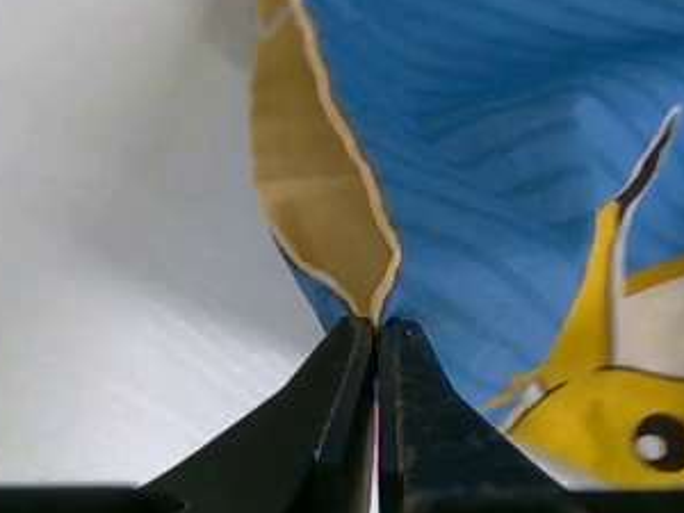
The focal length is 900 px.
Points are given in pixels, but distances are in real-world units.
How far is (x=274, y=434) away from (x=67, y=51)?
0.19m

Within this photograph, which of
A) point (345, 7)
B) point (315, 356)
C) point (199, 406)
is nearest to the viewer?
point (315, 356)

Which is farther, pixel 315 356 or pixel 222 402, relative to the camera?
pixel 222 402

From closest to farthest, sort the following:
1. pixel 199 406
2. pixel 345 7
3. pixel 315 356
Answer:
1. pixel 315 356
2. pixel 345 7
3. pixel 199 406

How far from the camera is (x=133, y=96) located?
0.26 meters

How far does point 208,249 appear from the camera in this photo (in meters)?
0.27

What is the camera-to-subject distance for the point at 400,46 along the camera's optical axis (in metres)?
0.26

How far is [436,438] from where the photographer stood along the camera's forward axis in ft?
0.30

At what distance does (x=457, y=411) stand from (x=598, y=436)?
0.18 m

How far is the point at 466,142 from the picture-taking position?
24.9 centimetres

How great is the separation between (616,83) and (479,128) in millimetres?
44

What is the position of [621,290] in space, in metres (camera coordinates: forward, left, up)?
(0.266, -0.085, -0.010)

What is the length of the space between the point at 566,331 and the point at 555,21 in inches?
3.81

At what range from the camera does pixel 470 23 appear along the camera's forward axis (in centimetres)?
26.8

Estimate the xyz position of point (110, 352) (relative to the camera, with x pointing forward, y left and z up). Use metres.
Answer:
(0.266, 0.067, -0.028)

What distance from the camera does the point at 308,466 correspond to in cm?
8.6

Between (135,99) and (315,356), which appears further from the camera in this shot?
(135,99)

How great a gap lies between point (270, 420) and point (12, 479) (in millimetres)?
192

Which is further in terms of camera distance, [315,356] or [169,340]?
[169,340]

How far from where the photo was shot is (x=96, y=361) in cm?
26.5

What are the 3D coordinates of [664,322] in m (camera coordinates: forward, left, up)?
(0.266, -0.099, -0.020)

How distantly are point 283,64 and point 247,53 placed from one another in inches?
0.89

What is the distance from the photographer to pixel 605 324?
264 millimetres
